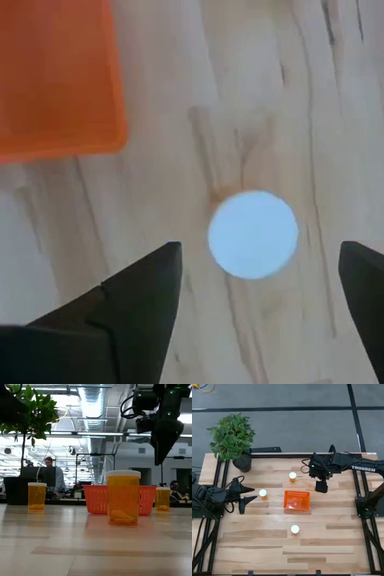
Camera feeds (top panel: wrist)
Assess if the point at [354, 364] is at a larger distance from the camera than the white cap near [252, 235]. yep
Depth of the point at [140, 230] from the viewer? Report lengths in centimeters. Its depth is about 24.3 centimeters.
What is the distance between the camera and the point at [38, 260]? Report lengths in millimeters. 246 millimeters from the camera.
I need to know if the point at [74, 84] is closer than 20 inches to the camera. yep
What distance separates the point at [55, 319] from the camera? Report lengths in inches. Roughly 2.5 inches from the viewpoint.
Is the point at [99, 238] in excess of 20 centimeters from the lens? yep
